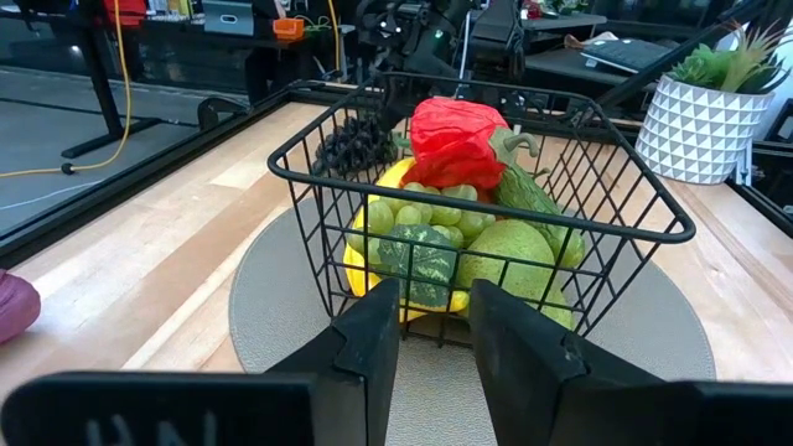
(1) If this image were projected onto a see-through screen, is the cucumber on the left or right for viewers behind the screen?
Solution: Left.
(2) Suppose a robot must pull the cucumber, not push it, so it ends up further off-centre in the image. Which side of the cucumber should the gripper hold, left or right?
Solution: Right.
